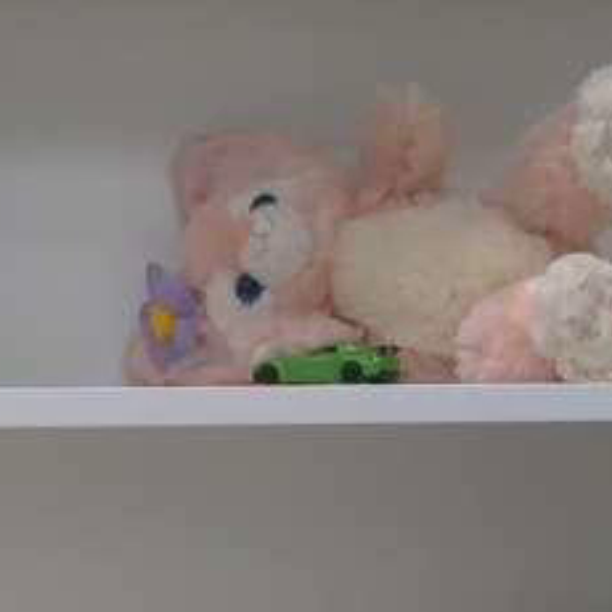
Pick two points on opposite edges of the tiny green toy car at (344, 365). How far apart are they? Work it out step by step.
Real size ≈ 7.5 cm
Edges: (260, 365), (398, 365)
Size in the image = 398 - 260 = 138 px
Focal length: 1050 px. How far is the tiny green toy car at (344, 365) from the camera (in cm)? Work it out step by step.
Distance = focal length · real size / size in the image = 1050 · 7.5 / 138 = 57.1 cm
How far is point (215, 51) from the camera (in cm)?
70.8
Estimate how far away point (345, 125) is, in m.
0.716
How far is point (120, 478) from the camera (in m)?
0.721
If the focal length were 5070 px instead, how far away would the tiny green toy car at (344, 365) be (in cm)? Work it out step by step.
Distance = focal length · real size / size in the image = 5070 · 7.5 / 138 = 275.5 cm
